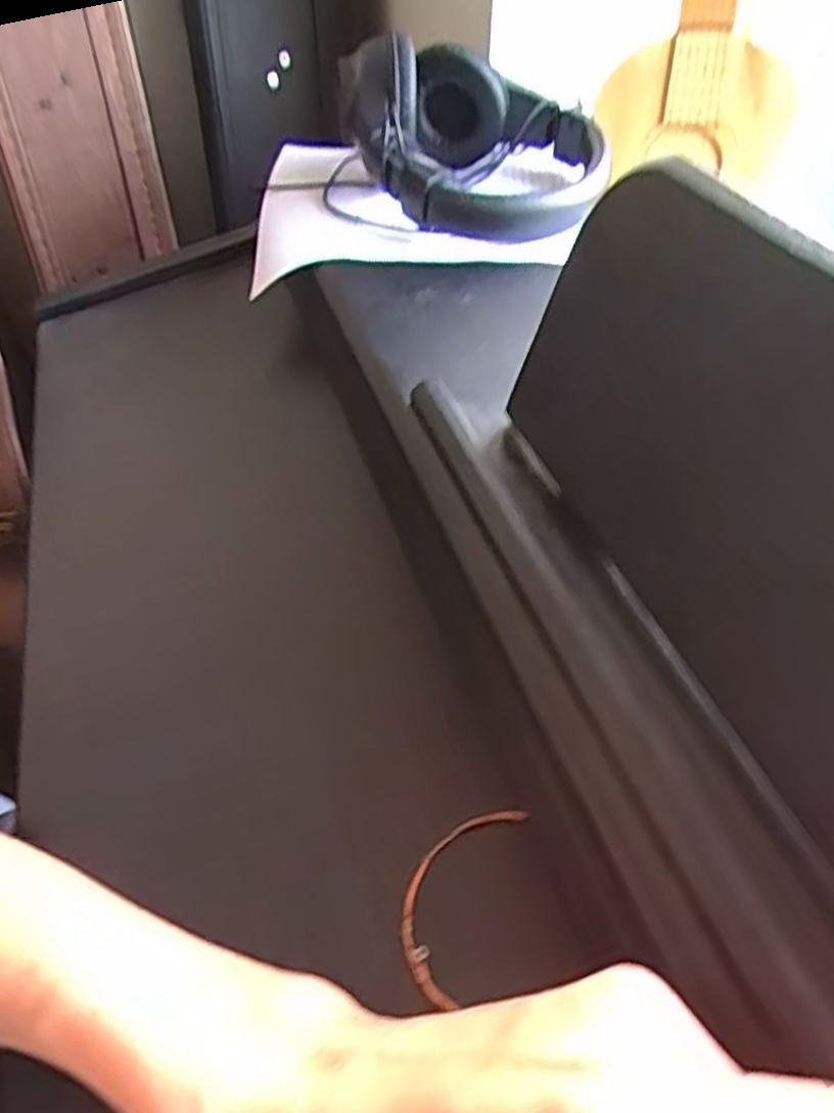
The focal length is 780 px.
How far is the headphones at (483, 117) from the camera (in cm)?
55.9
